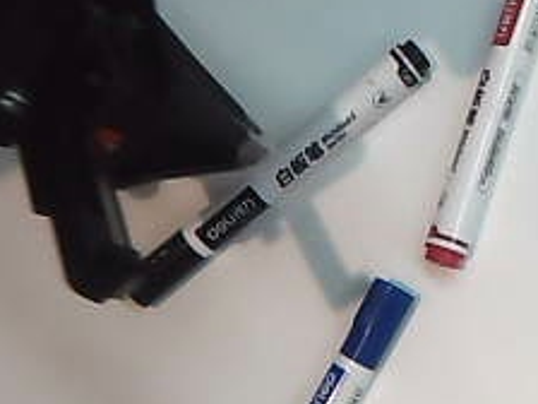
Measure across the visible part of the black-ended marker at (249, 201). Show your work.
True size ≈ 14.4 cm
Edges: (133, 299), (424, 55)
Apparent size = sqrt((424 - 133)^2 + (299 - 55)^2) = 380 px
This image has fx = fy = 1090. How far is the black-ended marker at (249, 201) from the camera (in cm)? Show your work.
Depth = focal length * true size / apparent size = 1090 * 14.4 / 380 = 41.3 cm
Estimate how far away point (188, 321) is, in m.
0.42
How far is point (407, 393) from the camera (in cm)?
39.9
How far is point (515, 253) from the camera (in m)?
0.40
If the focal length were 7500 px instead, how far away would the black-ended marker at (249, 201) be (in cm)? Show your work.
Depth = focal length * true size / apparent size = 7500 * 14.4 / 380 = 284.2 cm
